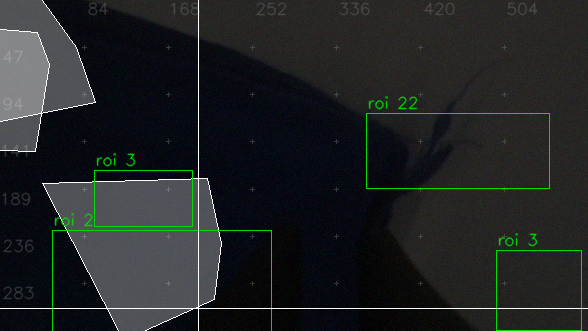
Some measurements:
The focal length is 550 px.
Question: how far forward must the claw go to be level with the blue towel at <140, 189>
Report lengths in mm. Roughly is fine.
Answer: 57

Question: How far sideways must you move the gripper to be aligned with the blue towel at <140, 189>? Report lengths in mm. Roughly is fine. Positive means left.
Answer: 59

